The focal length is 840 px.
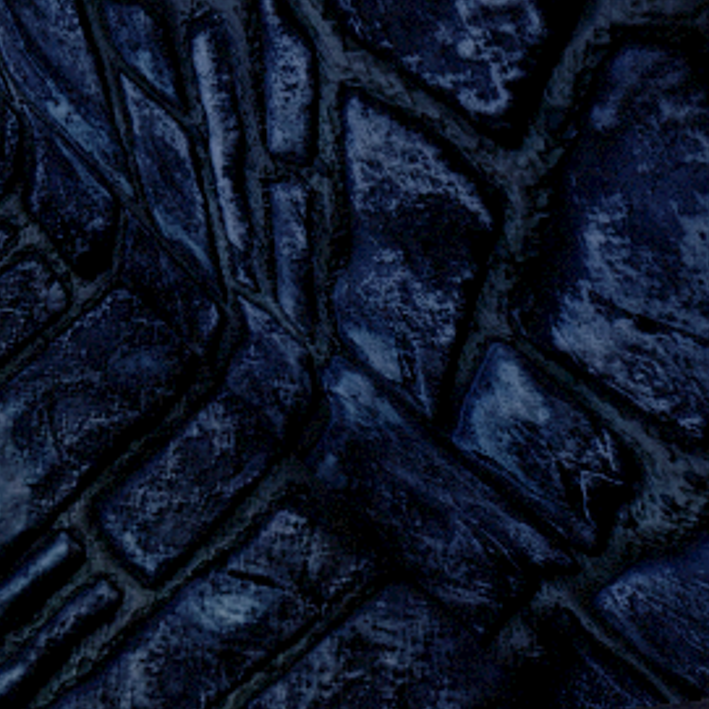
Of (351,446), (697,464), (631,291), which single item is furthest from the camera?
(351,446)

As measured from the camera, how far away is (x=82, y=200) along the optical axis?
3189 millimetres

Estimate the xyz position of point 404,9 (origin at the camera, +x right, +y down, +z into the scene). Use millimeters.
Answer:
(63, -480, 1153)

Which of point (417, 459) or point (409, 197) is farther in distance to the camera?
point (417, 459)

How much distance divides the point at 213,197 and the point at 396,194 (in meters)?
0.84

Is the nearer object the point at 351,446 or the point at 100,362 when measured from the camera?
the point at 351,446

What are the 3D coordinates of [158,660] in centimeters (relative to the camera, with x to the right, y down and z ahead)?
(-66, 101, 278)

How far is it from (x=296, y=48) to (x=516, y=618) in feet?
6.03

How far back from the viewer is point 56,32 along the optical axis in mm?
2248

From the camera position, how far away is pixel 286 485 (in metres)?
2.97

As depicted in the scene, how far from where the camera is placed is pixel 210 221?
235 centimetres

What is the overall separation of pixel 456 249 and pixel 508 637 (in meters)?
1.57

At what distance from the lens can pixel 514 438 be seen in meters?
1.84

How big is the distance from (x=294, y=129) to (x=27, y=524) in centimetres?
200

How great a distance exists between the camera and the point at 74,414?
312 centimetres

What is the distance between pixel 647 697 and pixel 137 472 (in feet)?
5.73

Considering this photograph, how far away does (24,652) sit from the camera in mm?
2757

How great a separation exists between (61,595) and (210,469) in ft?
2.20

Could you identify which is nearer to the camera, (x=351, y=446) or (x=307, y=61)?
(x=307, y=61)

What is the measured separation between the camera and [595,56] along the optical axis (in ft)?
3.23

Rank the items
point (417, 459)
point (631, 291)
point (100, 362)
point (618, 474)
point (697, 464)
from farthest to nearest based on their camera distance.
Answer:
point (100, 362)
point (417, 459)
point (618, 474)
point (697, 464)
point (631, 291)

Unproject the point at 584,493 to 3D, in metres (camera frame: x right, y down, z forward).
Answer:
(0.44, 0.27, 1.77)

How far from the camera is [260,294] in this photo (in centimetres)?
246
